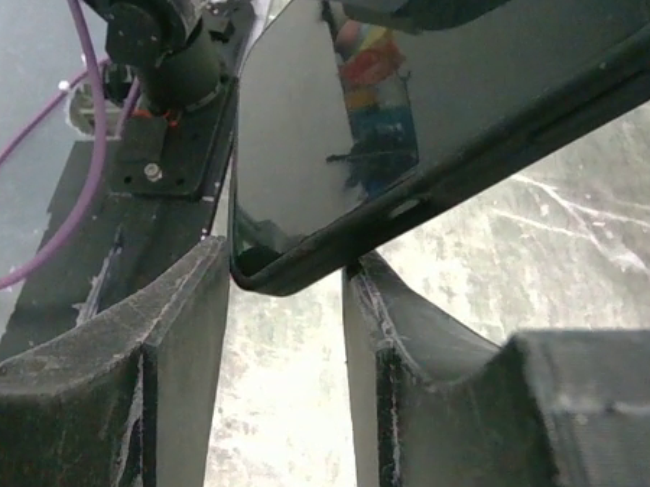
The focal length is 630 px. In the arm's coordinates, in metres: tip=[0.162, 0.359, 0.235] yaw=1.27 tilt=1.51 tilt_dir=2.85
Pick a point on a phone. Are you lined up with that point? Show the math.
Phone: pixel (504, 10)
Going straight down, the gripper lands at: (286, 252)
Gap right in the picture: about 0.047 m
Gap up in the picture: about 0.011 m
Picture right, in the arm's axes = (cos(yaw), sin(yaw)) = (cos(1.27), sin(1.27)) = (0.296, 0.955)
Picture up, in the arm's axes = (-sin(yaw), cos(yaw)) = (-0.955, 0.296)
Move = gap right * picture right + gap up * picture up = 0.047 * (0.296, 0.955) + 0.011 * (-0.955, 0.296) = (0.003, 0.048) m
New position = tip + move = (0.162, 0.359) + (0.003, 0.048) = (0.165, 0.407) m
Length of the move = sqrt(0.003^2 + 0.048^2) = 0.048 m
Lined up (within 0.02 m)? 0.048 >= 0.02, so no
